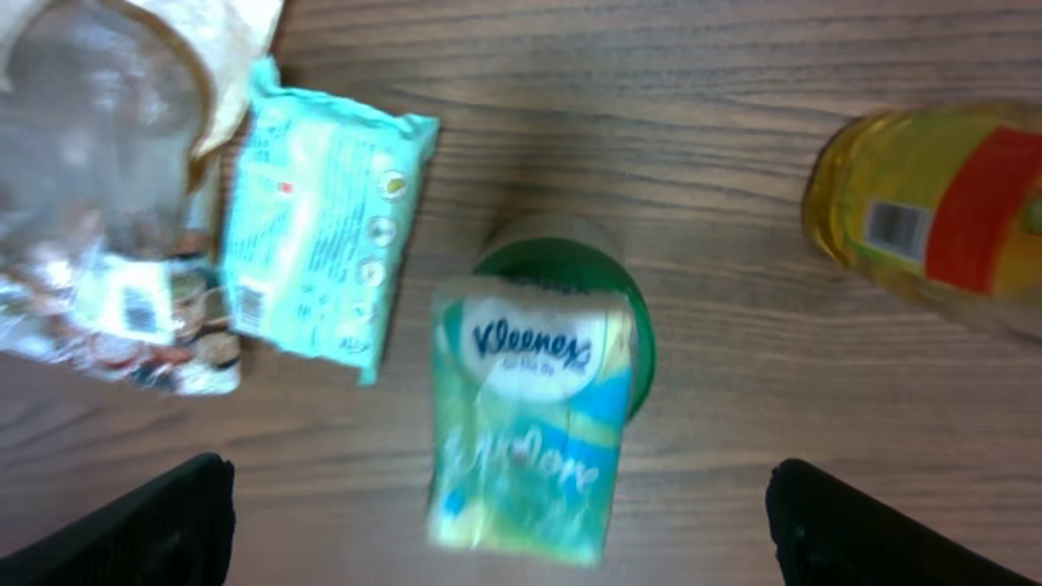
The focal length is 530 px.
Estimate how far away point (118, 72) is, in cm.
19.2
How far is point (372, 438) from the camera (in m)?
0.27
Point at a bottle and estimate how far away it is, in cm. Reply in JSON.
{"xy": [923, 189], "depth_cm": 15.9}
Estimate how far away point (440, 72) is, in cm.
21.8
